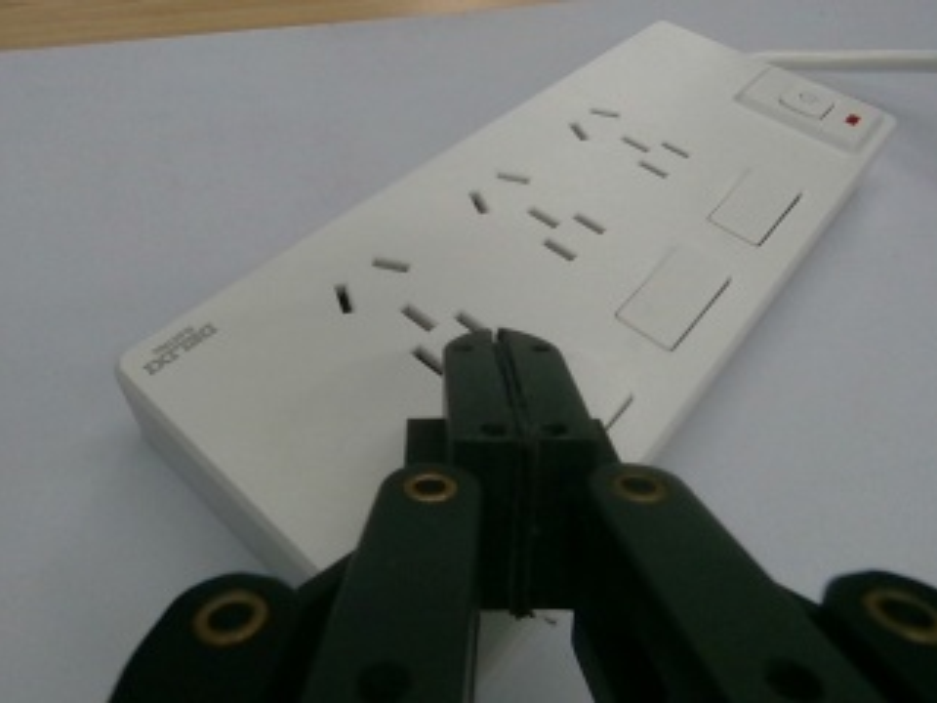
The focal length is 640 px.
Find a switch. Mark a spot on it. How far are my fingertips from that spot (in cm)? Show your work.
Where the fingertips would meet: pixel (485, 394), depth: about 11.4 cm
Switch: pixel (666, 309), depth: about 13.6 cm
Forward = object depth - fingertip depth = 13.6 - 11.4 = 2.2 cm
Right of the fingertips: about 4.1 cm
Down from the fingertips: about -1.7 cm
Distance = sqrt(forward^2 + right^2 + down^2) = sqrt(2.2^2 + 4.1^2 + (-1.7)^2) = 5.0 cm
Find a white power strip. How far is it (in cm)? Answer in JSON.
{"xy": [610, 227], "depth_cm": 15.2}
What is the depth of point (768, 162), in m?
0.173
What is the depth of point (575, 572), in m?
0.077
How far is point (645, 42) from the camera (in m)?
0.211
